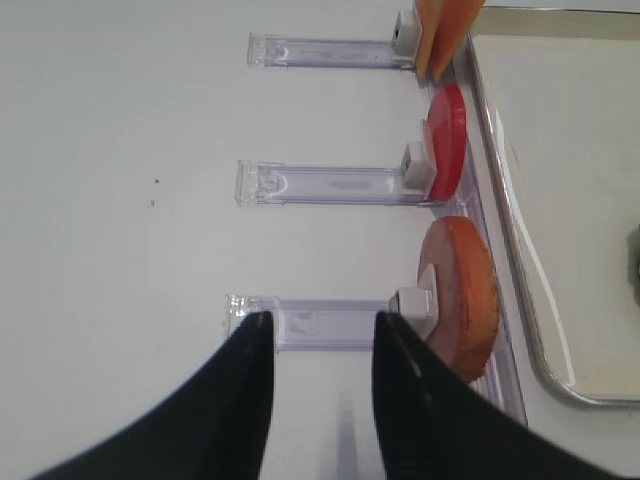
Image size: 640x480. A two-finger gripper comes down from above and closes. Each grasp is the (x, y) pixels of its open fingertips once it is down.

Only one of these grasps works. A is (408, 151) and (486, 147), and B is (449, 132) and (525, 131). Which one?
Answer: A

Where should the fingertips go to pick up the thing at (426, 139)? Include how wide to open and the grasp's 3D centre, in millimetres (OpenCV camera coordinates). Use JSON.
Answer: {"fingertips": [[416, 137], [473, 138]], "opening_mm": 40, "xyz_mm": [87, -56, 342]}

